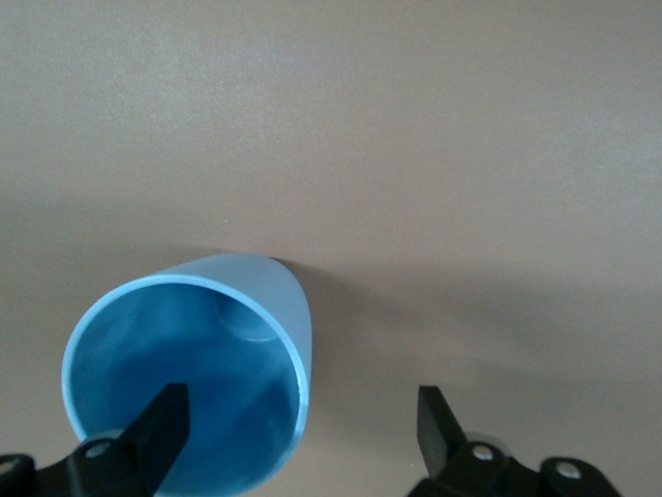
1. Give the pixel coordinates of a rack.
I don't see the rack anywhere in the frame.
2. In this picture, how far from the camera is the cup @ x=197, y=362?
193mm
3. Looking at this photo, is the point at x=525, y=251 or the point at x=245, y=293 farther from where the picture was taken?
the point at x=525, y=251
